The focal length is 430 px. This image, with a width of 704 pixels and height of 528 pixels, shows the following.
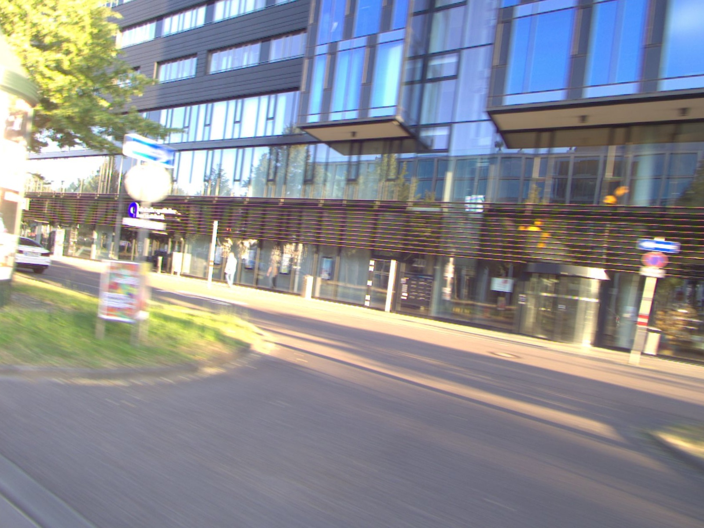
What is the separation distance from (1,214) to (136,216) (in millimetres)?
22654

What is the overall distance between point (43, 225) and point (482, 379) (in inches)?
1619

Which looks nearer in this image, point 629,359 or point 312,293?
point 629,359

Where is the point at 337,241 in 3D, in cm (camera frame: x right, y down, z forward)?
(-74, -105, 2152)

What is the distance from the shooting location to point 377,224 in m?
20.9

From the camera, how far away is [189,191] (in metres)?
27.7

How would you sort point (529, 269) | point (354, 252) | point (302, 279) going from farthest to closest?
point (302, 279) > point (354, 252) > point (529, 269)

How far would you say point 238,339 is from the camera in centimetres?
823

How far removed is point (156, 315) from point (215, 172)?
63.1 feet

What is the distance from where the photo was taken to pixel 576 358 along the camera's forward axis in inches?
502

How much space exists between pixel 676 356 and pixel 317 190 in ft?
56.1

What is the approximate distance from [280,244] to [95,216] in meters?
17.4

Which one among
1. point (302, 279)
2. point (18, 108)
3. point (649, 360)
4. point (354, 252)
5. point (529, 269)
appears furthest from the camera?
point (302, 279)

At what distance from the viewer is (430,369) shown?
8.53 metres

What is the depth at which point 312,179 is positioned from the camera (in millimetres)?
23126

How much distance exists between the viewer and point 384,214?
2155cm

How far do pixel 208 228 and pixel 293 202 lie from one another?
20.6 ft

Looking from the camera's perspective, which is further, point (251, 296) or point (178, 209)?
point (178, 209)

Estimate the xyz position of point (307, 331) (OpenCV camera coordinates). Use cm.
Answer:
(-119, 176, 1158)

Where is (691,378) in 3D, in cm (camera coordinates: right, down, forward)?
(884, 287, 1174)

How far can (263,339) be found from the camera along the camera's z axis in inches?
372

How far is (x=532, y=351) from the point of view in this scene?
512 inches

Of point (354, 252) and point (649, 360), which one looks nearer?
point (649, 360)
